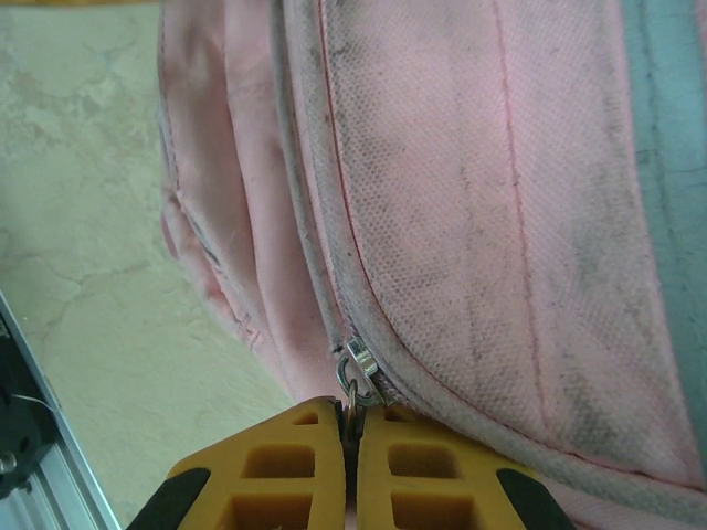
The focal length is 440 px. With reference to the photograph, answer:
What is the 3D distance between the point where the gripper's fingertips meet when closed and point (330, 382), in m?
0.015

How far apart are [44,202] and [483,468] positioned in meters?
0.312

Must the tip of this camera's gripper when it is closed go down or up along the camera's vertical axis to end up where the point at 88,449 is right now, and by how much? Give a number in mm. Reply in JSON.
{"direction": "down", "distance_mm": 74}

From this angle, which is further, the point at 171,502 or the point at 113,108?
the point at 113,108

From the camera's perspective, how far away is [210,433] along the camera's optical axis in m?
0.210

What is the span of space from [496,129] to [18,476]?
334 mm

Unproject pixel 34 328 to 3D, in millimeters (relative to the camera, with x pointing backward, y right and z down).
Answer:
(-276, -203, 42)

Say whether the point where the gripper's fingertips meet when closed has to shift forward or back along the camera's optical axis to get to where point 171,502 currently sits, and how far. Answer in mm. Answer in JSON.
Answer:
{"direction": "back", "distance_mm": 39}

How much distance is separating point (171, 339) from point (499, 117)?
19.6 cm

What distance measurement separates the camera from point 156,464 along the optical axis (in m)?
0.225

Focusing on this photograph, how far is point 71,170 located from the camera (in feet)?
0.875

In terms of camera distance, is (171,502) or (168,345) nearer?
(171,502)

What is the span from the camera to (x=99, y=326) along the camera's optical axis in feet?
0.816

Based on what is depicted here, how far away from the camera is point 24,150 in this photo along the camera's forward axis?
11.41 inches

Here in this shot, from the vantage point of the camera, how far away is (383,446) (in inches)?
2.74

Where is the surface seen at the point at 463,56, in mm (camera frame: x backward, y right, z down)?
(-87, 23, -41)

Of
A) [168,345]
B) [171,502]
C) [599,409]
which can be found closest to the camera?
[171,502]

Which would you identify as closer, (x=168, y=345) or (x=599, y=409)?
(x=599, y=409)

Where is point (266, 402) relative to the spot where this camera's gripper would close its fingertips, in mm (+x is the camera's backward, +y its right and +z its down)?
(-102, -39, 29)

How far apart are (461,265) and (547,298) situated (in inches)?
0.67

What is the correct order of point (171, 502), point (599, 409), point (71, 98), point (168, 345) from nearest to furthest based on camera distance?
point (171, 502) → point (599, 409) → point (168, 345) → point (71, 98)

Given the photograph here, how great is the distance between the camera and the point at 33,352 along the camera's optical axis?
0.275 meters

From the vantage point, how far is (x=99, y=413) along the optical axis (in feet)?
0.805

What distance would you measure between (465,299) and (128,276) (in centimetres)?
21.2

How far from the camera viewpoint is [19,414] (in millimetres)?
264

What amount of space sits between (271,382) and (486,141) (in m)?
0.148

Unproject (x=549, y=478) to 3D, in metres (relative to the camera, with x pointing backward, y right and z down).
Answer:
(-0.071, 0.033, 0.035)
